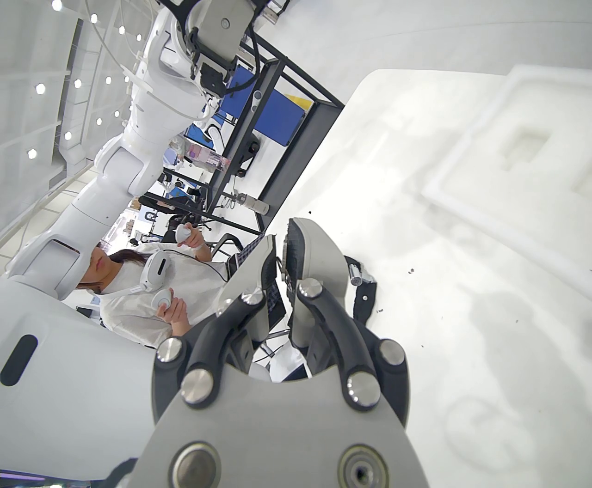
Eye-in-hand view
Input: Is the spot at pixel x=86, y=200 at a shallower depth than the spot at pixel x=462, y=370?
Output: no
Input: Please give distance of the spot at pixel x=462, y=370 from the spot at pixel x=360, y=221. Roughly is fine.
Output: around 286 millimetres
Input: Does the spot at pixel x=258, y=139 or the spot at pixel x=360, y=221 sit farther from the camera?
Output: the spot at pixel x=258, y=139
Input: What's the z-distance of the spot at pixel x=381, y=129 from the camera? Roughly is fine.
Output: around 475 millimetres
